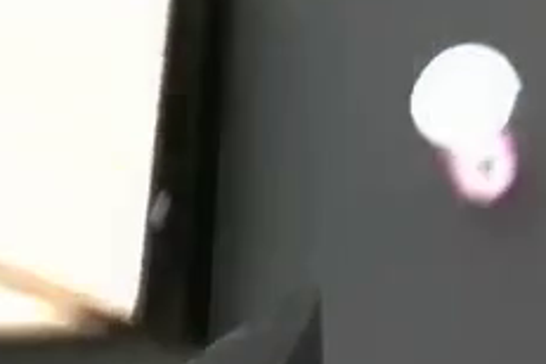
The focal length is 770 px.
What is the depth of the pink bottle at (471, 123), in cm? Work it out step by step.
Actual span: about 2.7 cm
Endpoints: (413, 120), (510, 125)
Apparent span = sqrt((510 - 413)^2 + (125 - 120)^2) = 97 px
Depth = focal length * actual span / apparent span = 770 * 2.7 / 97 = 21.4 cm
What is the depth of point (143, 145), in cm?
24.0
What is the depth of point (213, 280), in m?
0.265
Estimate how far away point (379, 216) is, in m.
0.262
